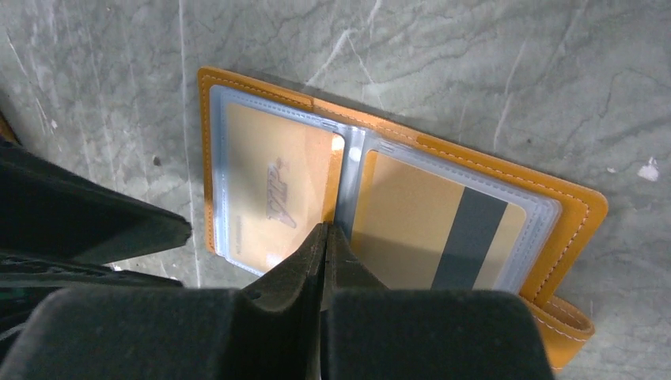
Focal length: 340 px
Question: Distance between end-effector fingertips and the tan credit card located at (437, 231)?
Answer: 5 cm

